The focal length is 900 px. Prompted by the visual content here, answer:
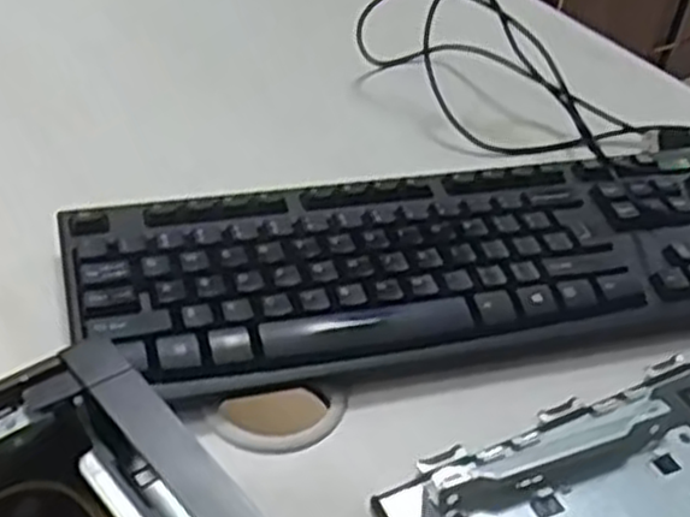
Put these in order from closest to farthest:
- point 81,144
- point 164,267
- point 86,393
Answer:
1. point 86,393
2. point 164,267
3. point 81,144

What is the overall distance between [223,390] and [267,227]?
0.354ft

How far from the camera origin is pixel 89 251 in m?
0.457

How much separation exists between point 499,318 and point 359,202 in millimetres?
111

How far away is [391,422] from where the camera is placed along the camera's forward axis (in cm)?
41.6

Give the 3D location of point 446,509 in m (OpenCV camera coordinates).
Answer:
(0.040, 0.098, 0.345)

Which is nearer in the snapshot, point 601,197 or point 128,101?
point 601,197

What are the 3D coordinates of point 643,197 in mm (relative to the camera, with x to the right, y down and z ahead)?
(176, -36, 531)

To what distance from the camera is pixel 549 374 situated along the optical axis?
43.4cm

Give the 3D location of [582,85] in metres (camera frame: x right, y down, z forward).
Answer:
(0.192, -0.139, 0.737)

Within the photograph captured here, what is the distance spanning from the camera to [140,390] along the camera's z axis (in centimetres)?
29.5

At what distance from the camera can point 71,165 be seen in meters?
0.564

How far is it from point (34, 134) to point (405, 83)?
0.795ft

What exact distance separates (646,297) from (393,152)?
206mm

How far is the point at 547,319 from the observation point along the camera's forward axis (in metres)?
0.449

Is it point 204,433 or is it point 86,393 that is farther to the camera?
point 204,433

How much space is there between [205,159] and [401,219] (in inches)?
6.53

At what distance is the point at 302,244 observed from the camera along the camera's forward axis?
1.545ft

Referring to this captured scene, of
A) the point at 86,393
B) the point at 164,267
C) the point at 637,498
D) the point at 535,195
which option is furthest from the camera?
the point at 535,195

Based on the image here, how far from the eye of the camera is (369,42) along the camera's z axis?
65.7 centimetres

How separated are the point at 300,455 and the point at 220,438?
1.46 inches

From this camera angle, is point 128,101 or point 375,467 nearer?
point 375,467

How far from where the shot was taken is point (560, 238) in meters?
0.493
